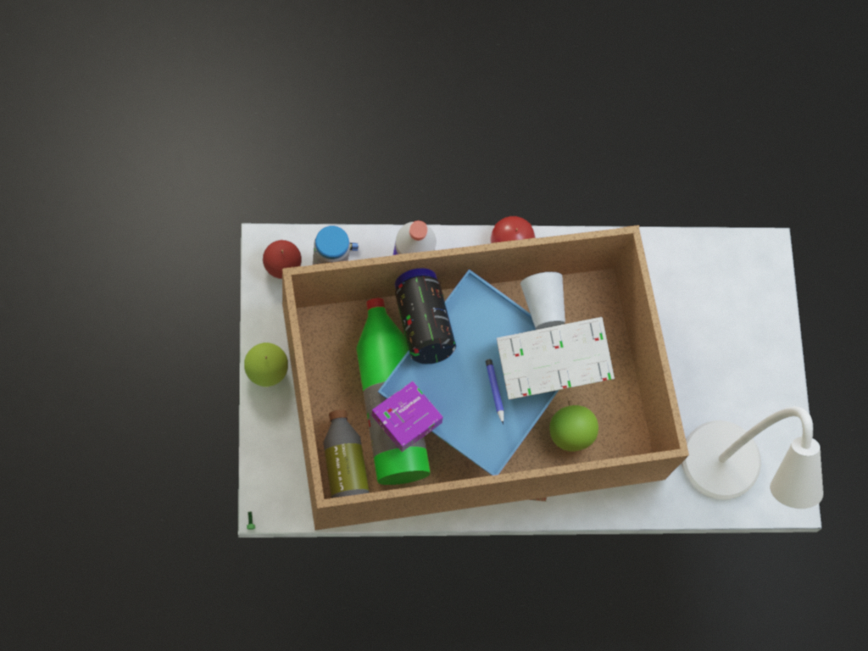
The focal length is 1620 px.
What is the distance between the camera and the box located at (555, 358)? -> 2.61 m
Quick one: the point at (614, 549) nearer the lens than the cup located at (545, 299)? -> No
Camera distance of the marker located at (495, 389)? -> 2.65 m
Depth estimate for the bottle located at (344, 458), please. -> 2.65 m
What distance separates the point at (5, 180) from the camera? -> 3.53 m
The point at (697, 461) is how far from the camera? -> 2.76 m
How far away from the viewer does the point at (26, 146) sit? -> 3.56 m
